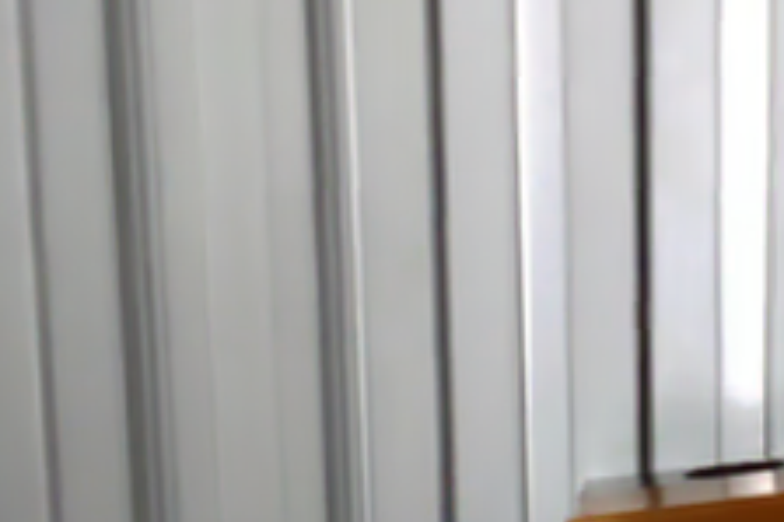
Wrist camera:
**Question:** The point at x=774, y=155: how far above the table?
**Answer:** 0.0cm

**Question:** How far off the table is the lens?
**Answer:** 35.8cm

